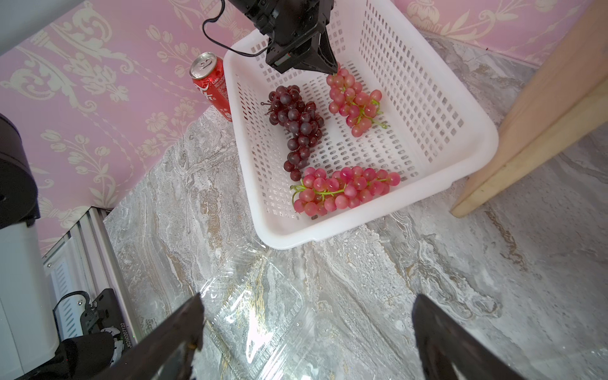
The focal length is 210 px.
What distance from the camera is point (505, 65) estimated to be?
1.094 ft

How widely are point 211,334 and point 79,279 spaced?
341 mm

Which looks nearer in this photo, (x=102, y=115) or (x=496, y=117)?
(x=496, y=117)

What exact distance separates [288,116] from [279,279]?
0.237m

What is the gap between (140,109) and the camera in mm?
465

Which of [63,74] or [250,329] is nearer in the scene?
[250,329]

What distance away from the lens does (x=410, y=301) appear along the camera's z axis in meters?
0.266

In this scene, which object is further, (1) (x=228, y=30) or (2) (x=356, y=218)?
(1) (x=228, y=30)

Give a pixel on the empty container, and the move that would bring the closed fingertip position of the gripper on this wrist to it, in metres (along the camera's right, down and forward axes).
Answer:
(256,312), offset (-0.070, 0.124, 0.220)

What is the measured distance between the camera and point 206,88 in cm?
36.7

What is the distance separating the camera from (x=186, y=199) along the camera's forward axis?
1.405 ft

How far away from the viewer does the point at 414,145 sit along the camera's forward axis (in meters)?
0.318

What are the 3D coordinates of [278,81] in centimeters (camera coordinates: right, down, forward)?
(-5.2, -19.5, 42.7)

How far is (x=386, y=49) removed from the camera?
12.78 inches

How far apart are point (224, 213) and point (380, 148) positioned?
0.952 ft

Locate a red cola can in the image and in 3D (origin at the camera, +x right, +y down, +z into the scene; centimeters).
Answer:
(210, 85), at (-15.9, -16.0, 36.4)

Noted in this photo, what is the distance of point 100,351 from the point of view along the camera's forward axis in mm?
329

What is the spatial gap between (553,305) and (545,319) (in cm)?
1.6

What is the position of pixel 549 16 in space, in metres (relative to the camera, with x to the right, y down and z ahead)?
(0.334, -0.215, 0.288)
